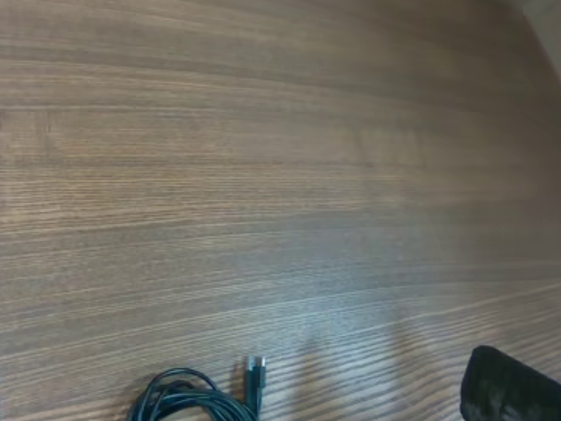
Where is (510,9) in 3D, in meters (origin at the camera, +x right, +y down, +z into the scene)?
(0.435, -0.383, 0.959)

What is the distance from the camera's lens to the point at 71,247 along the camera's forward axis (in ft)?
1.14

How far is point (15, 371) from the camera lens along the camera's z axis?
30.1 cm

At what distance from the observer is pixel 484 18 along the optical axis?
882mm

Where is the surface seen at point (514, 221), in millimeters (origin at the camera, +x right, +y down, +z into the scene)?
(309, 14, 683)

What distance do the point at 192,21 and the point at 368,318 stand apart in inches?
13.64

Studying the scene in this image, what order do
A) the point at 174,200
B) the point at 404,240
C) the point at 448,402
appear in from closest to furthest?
the point at 174,200
the point at 448,402
the point at 404,240

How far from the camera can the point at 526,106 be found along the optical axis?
83.4cm

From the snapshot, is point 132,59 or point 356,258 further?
point 356,258

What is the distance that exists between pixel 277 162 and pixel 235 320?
0.17m

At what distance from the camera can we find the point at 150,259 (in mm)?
379

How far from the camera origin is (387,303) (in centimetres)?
50.1

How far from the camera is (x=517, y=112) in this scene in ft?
2.66

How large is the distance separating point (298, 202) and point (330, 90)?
0.547 feet

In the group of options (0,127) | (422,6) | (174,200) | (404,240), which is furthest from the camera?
(422,6)

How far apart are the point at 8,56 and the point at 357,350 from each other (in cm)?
39.3

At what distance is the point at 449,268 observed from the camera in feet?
1.88

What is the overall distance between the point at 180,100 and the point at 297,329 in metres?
0.23

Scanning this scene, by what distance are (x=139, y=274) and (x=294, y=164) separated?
0.20m

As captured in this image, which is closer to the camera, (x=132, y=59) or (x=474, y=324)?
(x=132, y=59)

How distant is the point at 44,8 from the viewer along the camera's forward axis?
16.01 inches

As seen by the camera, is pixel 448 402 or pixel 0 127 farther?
pixel 448 402

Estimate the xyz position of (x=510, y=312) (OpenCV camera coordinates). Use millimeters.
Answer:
(267, 119, 604)
